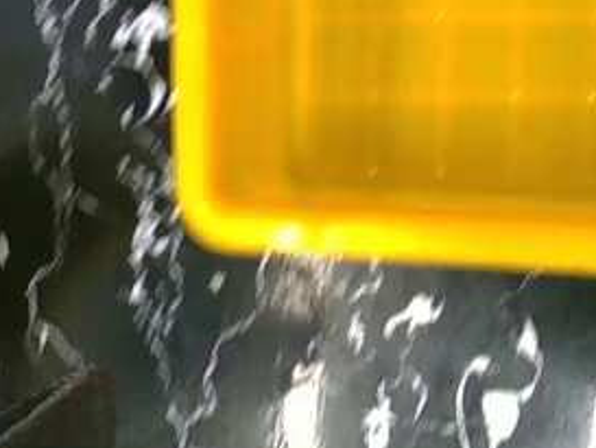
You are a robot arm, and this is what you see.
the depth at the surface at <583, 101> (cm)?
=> 28.5
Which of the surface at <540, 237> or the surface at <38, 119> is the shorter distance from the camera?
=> surface at <540, 237>
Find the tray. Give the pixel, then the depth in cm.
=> <535, 250>, 23.8 cm
